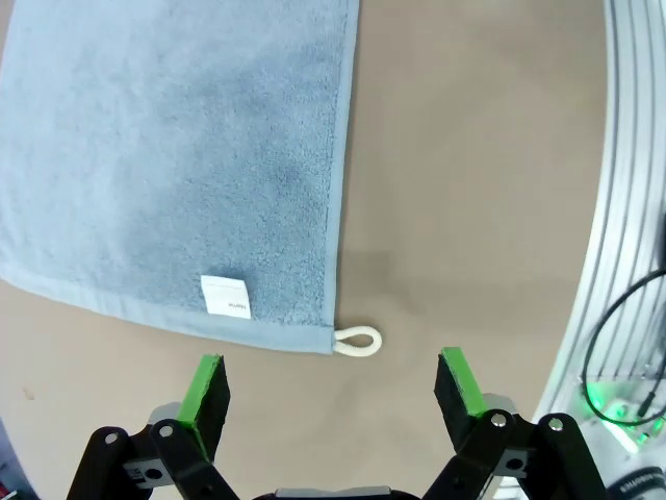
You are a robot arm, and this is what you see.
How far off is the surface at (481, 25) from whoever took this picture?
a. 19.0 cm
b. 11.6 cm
a
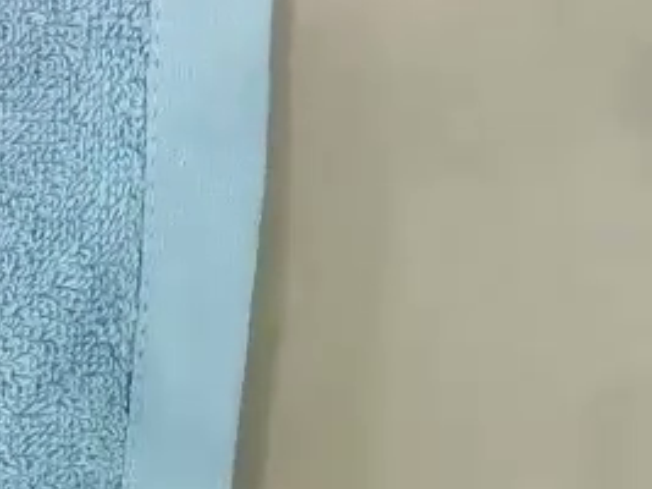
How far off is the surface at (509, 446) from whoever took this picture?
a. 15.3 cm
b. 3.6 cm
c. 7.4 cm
a
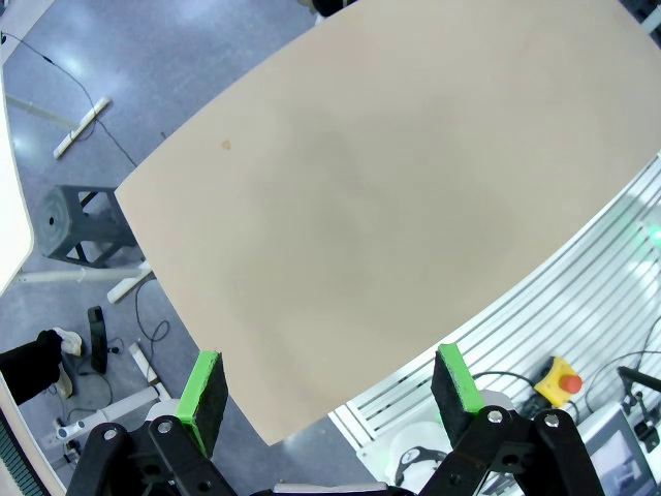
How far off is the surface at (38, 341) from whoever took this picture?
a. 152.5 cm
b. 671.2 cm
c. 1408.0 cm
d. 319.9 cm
a
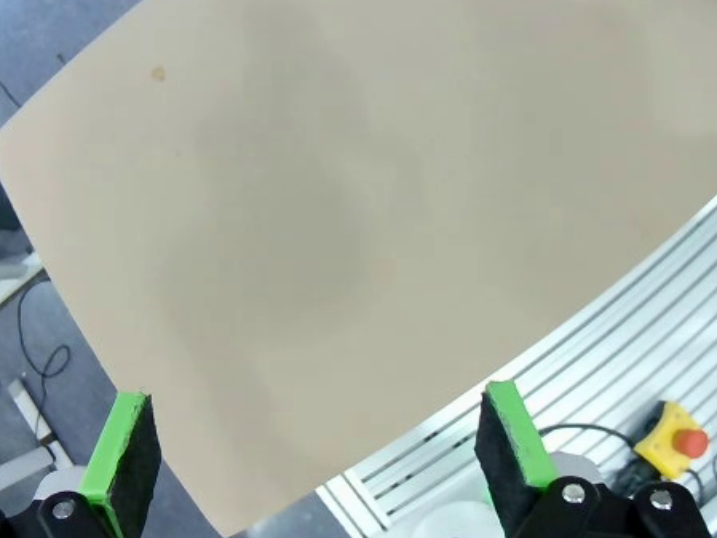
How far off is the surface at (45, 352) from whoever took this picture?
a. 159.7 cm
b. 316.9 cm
a
